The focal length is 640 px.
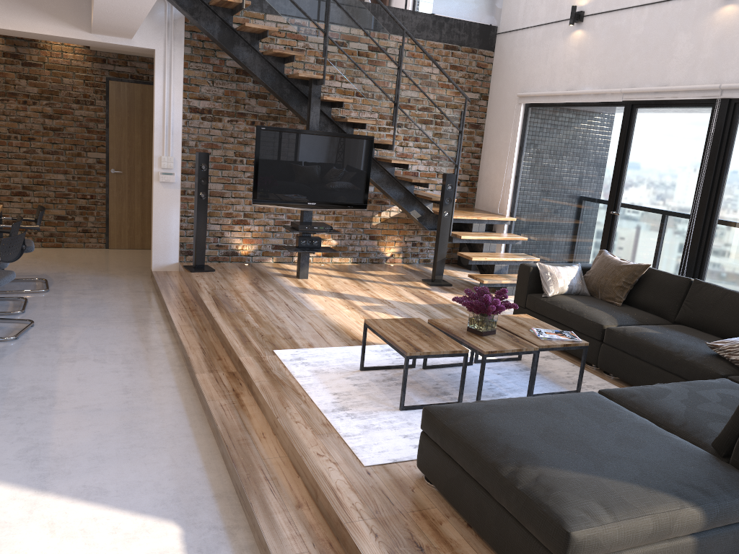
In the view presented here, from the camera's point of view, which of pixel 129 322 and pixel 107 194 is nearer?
pixel 129 322

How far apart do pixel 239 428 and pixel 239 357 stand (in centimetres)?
86

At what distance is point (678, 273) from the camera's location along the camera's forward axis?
5.50 m

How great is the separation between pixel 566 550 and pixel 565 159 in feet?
17.8

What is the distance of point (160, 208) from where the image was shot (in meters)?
6.73

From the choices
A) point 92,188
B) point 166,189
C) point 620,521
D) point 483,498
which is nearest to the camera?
point 620,521

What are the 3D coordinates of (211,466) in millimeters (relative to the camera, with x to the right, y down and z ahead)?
(-802, 913, 3253)

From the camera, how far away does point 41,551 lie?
2514 millimetres

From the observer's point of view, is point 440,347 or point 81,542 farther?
point 440,347

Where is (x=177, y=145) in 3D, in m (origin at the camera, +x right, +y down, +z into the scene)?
(-2.00, -1.47, 6.65)

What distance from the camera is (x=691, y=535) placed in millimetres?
2284

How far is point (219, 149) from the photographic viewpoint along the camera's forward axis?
6.82m

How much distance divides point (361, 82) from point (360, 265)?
2260 mm

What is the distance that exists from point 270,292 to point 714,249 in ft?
12.6

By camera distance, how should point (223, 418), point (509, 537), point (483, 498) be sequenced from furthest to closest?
point (223, 418), point (483, 498), point (509, 537)

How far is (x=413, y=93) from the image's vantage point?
6.50m

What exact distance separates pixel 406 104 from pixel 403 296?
1965mm

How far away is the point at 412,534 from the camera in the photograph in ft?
8.22

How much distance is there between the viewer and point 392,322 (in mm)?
4104

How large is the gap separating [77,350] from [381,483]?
2.86 m

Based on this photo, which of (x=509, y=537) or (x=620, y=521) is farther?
(x=509, y=537)

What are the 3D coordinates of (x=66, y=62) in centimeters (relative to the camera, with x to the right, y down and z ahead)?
(-360, -266, 759)

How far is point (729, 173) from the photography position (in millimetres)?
5081
